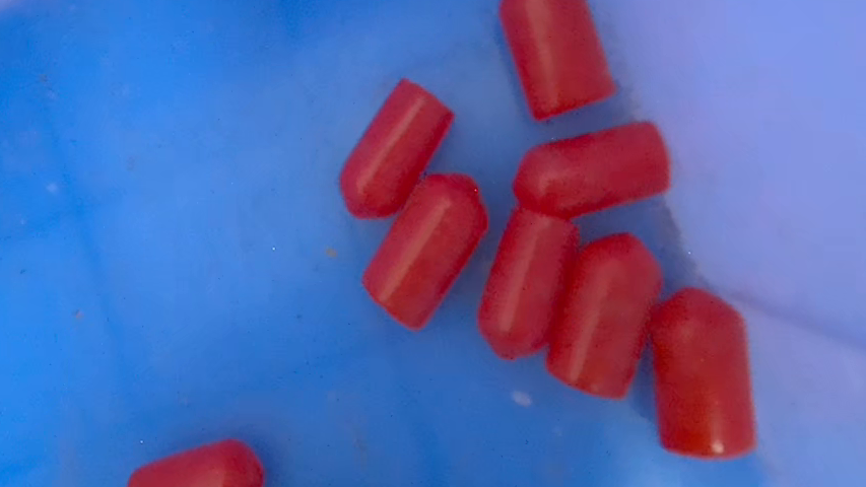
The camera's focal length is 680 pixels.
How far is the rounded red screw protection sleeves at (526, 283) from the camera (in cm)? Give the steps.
Real span ≈ 1.9 cm
Edge pixels: (504, 357), (547, 215)
Apparent span = √((547 - 504)² + (357 - 215)²) = 148 px
Distance from the camera = focal length × real span / apparent span = 680 × 1.9 / 148 = 8.7 cm
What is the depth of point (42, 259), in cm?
11.3
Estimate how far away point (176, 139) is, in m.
0.110
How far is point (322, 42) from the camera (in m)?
0.105
